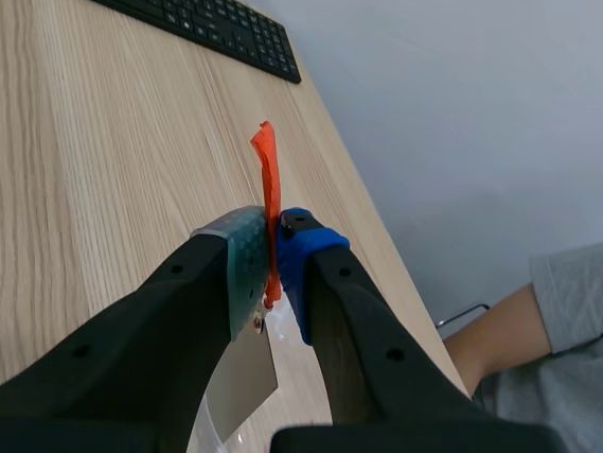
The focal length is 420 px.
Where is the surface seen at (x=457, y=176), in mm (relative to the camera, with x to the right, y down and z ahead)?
(311, -99, 816)

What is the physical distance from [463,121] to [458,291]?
1.464 ft

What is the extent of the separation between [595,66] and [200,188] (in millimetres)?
668

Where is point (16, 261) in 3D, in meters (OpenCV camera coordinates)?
(-0.168, 0.021, 0.247)

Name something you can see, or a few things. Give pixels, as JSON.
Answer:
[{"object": "thin orange-red strip", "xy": [266, 168]}]

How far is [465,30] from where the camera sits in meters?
0.65

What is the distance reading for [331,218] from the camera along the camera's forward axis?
49.1 centimetres

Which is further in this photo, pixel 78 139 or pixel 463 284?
pixel 463 284

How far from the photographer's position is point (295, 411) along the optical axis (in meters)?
0.32

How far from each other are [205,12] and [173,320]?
1.737ft

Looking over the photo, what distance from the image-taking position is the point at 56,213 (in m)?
0.28

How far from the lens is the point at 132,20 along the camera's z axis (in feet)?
1.42

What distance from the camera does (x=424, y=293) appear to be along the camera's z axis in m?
1.03

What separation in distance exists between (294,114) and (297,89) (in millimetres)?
63

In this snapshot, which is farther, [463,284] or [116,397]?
[463,284]

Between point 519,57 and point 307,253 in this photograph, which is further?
point 519,57

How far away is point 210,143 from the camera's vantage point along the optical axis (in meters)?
0.42

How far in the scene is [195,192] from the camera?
0.37 meters
